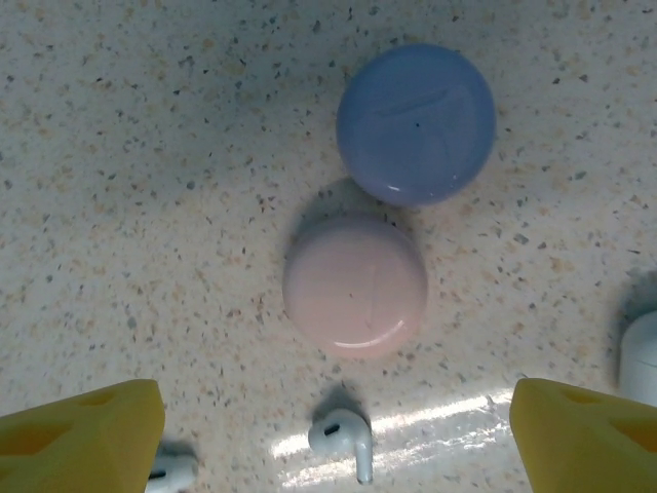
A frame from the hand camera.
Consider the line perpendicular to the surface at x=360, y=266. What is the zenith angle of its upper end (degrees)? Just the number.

8

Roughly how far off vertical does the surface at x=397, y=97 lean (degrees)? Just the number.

87

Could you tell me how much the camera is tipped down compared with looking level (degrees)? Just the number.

78

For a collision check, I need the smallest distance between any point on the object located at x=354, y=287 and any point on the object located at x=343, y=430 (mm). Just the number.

27

